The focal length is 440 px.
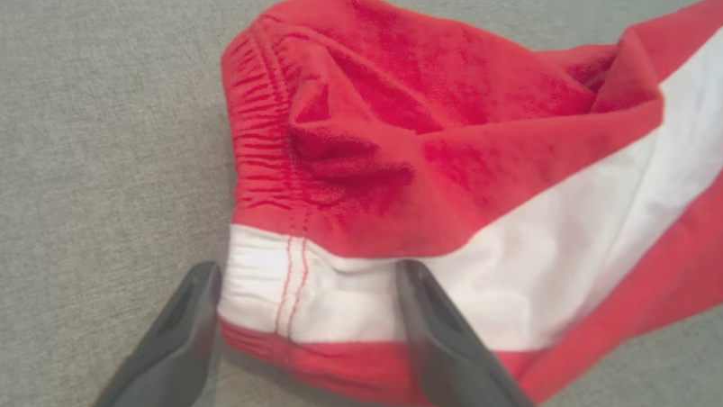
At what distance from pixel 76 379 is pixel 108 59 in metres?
0.126

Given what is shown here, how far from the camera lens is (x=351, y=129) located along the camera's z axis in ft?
0.367

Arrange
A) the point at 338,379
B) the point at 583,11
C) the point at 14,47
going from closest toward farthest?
the point at 338,379, the point at 14,47, the point at 583,11

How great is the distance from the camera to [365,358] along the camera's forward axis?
10.4 centimetres

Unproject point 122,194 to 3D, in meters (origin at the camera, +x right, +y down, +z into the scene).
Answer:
(-0.077, -0.003, 0.136)

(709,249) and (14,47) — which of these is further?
(14,47)

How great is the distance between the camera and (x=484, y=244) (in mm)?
125

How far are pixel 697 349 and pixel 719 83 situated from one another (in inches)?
3.92

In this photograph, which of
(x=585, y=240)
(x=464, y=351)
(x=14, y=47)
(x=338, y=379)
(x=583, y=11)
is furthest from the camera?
(x=583, y=11)

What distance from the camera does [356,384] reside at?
10.5 cm

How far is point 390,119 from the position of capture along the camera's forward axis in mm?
137

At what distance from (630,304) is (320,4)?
0.404 ft

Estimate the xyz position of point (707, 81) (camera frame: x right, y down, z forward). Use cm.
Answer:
(12.4, -4.4, 17.0)

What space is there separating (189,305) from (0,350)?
0.062 m

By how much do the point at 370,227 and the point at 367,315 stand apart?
0.022 meters

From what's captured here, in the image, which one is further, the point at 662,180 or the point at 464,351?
the point at 662,180

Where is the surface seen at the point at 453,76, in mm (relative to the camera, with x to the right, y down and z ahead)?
(30, -41, 152)

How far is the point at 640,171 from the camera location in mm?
136

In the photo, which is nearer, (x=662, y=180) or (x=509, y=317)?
(x=509, y=317)

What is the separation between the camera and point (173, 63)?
17.9 centimetres

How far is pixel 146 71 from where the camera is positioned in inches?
6.77

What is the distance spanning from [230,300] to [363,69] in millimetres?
77

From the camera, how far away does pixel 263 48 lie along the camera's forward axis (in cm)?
12.3
